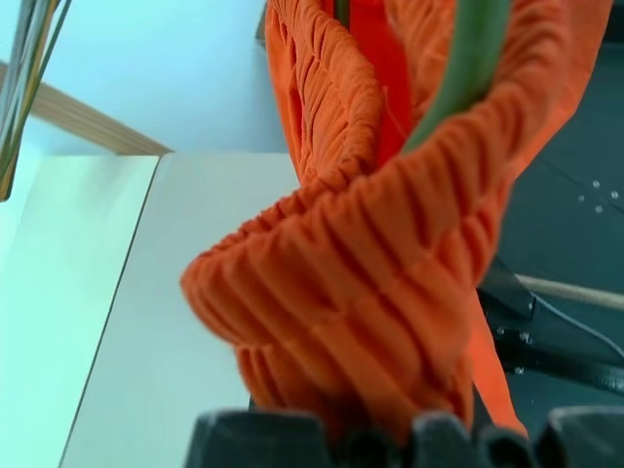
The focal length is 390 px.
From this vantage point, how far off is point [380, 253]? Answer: 77 mm
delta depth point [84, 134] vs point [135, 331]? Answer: 88 mm
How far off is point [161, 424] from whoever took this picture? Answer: 374 mm
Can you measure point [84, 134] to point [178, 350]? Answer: 340 mm
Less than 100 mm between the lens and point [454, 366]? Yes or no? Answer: yes
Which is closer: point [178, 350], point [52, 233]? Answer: point [178, 350]
